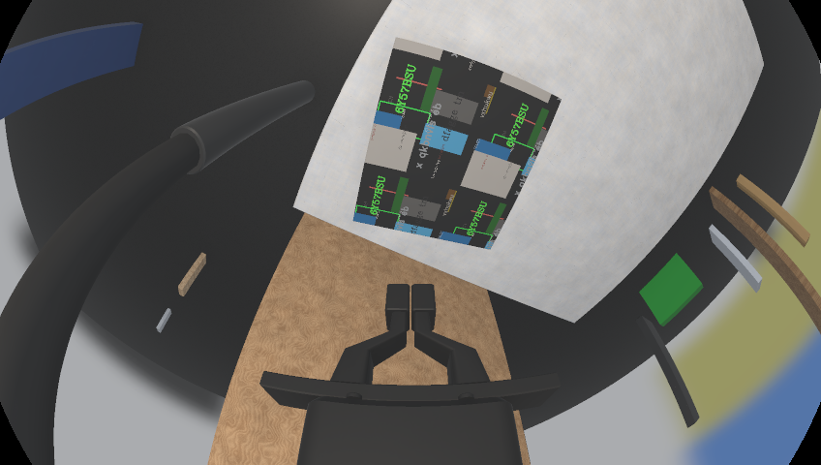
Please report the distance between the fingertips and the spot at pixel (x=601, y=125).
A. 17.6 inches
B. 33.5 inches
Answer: A. 17.6 inches
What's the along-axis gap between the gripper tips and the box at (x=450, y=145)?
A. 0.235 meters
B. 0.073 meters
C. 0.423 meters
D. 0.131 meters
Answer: A. 0.235 meters
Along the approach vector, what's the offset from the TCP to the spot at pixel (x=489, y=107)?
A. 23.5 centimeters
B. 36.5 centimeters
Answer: A. 23.5 centimeters
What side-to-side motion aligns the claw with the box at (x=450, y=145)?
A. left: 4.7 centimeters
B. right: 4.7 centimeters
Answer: B. right: 4.7 centimeters
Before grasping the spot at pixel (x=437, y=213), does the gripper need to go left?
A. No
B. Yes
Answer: A. No
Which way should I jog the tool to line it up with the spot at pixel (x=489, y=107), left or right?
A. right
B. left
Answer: A. right
